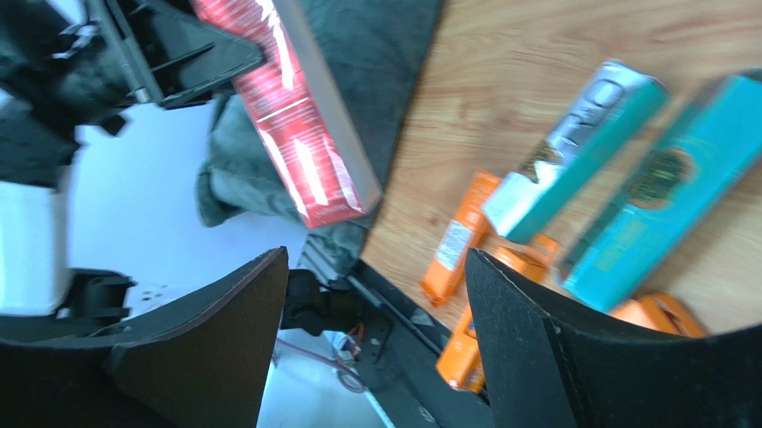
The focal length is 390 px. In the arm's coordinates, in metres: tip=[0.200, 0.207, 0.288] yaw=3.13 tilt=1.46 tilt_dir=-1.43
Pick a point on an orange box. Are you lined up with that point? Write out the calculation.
Orange box: pixel (469, 224)
Going straight down, the gripper lands at: (671, 335)
Gap right in the picture: about -0.150 m
Gap up in the picture: about 0.146 m
Picture right, in the arm's axes = (cos(yaw), sin(yaw)) = (cos(3.13), sin(3.13)) = (-1.000, 0.012)
Picture up, in the arm's axes = (-sin(yaw), cos(yaw)) = (-0.012, -1.000)
Move = gap right * picture right + gap up * picture up = -0.150 * (-1.000, 0.012) + 0.146 * (-0.012, -1.000) = (0.148, -0.148) m
Goal = tip + move = (0.200, 0.207) + (0.148, -0.148) = (0.348, 0.059) m
Length of the move = sqrt(0.148^2 + (-0.148)^2) = 0.209 m
Lined up (within 0.02 m)? 0.209 >= 0.02, so no
